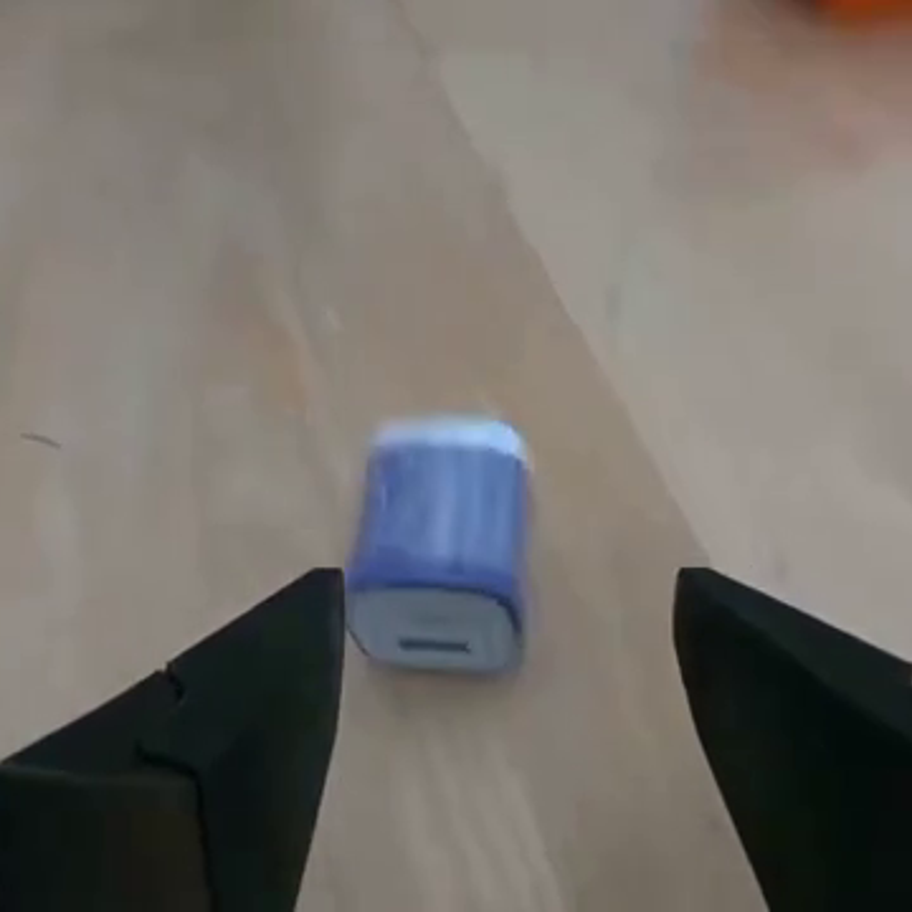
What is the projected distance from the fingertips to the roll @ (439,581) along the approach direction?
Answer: 1.4 centimetres
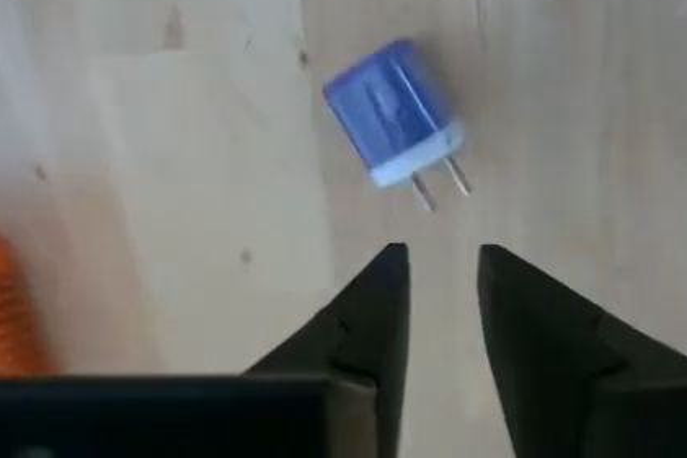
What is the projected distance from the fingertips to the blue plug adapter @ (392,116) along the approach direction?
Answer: 5.1 centimetres
